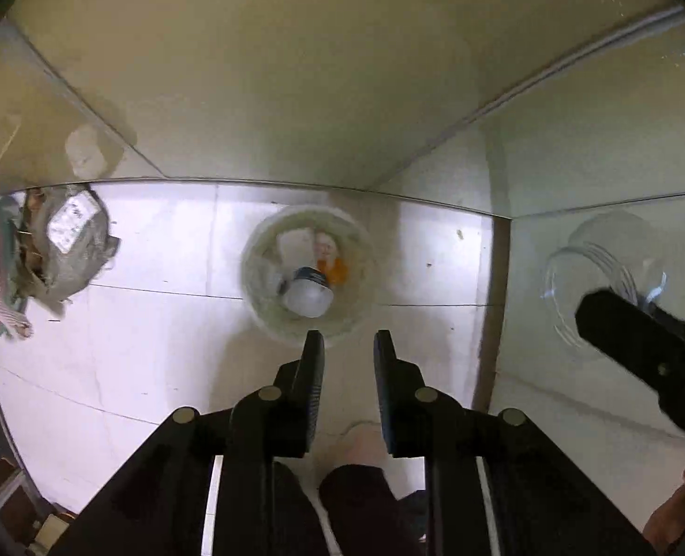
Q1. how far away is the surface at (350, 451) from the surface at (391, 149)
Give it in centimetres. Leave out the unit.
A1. 57.7

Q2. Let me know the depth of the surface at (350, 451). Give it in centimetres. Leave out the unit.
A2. 54.3

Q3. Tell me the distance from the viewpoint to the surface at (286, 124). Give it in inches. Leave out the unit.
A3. 10.0

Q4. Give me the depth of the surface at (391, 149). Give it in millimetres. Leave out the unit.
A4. 311

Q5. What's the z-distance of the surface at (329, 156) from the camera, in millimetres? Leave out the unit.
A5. 349

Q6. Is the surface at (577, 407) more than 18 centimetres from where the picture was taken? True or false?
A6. True.

